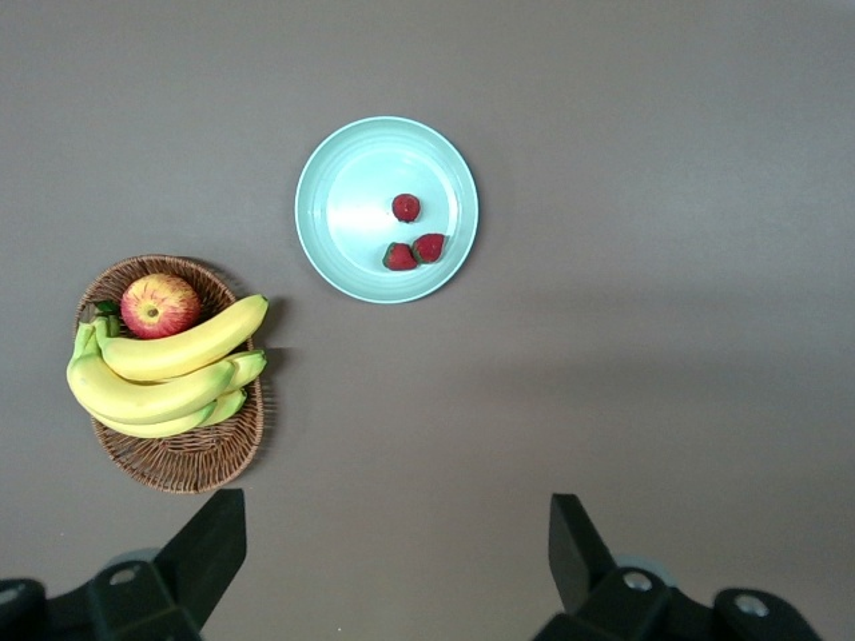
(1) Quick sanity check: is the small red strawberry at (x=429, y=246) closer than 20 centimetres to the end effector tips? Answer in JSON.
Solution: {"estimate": false}
